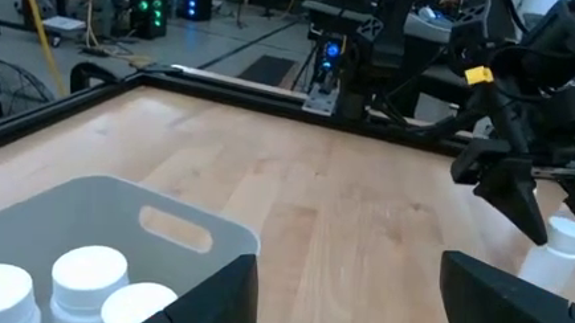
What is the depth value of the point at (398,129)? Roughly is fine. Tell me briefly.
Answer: 28 inches from the camera.
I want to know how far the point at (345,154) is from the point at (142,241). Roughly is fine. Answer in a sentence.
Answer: They're about 15 inches apart.
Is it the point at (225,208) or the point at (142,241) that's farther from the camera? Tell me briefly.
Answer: Probably the point at (225,208).
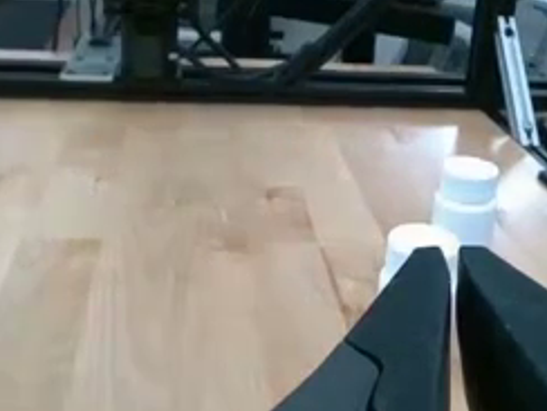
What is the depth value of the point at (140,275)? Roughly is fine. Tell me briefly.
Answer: 18 inches from the camera.
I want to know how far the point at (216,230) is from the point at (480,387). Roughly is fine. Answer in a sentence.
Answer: They're about 17 inches apart.
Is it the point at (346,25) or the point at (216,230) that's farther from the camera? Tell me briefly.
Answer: Probably the point at (346,25).
